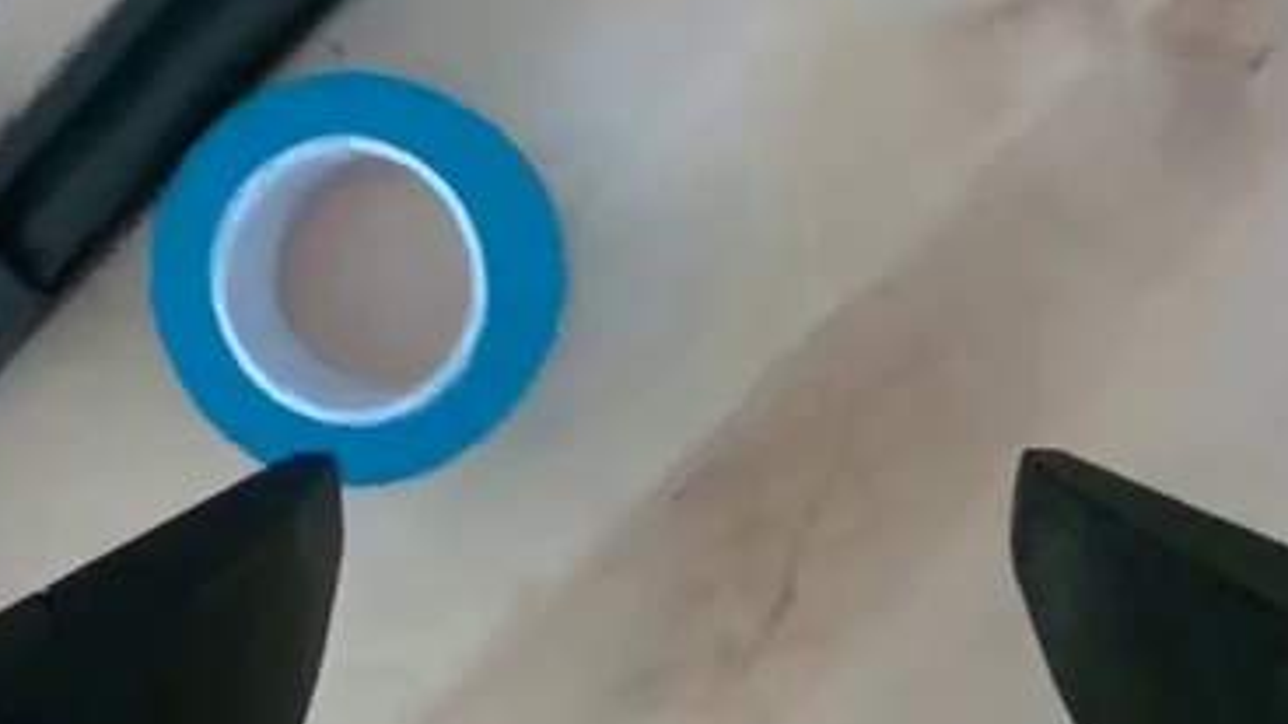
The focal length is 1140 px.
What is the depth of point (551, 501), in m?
0.19
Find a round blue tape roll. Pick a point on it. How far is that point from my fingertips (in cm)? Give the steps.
Where the fingertips would meet: at (686, 499), depth ≈ 11.0 cm
Round blue tape roll: at (337, 117), depth ≈ 16.3 cm
Ahead = object depth − fingertip depth = 16.3 − 11.0 = 5.3 cm
Right of the fingertips ≈ -4.5 cm
Down from the fingertips ≈ -4.5 cm
Straight-line distance = √(ahead² + right² + down²) = √(5.3² + (-4.5)² + (-4.5)²) = 8.3 cm
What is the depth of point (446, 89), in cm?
18.7
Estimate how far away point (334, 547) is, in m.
0.10
